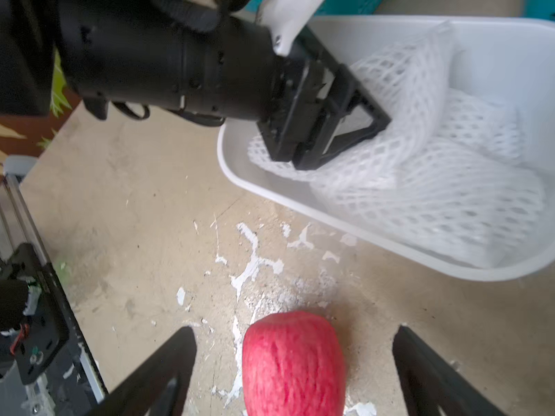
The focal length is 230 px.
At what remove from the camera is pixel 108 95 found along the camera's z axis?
124 millimetres

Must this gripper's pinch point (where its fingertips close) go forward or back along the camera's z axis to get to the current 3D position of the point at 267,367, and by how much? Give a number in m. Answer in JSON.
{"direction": "forward", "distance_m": 0.049}

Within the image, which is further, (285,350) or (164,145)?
(164,145)

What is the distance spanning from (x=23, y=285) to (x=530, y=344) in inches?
21.53

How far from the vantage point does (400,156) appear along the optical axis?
0.146 meters

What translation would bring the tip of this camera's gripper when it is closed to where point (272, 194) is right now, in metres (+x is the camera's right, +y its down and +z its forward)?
(-0.010, -0.060, 0.084)

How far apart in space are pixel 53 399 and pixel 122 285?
139 mm

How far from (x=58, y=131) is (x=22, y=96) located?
22.47 inches

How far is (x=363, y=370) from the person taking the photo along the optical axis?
0.179 meters

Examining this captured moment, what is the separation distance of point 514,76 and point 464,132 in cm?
5.2

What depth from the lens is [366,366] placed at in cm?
17.9

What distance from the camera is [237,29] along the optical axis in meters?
0.132

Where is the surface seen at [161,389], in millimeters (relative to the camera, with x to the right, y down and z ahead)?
(-36, 53, 76)

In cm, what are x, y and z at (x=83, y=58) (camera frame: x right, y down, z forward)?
(-8.7, -6.3, 11.1)

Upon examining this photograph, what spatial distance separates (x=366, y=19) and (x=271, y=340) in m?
0.240

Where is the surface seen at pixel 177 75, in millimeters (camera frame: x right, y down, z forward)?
(-52, -65, 126)

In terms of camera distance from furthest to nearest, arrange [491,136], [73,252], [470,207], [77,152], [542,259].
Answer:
[77,152]
[73,252]
[491,136]
[470,207]
[542,259]

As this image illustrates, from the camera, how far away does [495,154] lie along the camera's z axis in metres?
0.157

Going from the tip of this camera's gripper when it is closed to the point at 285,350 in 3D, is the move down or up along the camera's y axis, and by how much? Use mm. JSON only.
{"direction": "down", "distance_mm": 32}

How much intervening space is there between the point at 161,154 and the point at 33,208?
11.31 inches

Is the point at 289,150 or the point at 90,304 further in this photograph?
the point at 90,304

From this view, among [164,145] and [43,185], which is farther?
[43,185]

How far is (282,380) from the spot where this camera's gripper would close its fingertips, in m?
0.063

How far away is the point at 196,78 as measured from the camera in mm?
130

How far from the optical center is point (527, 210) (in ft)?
0.391

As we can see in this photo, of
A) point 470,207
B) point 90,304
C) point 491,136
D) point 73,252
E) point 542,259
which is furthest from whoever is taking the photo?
point 73,252

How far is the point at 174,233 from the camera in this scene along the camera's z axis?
295mm
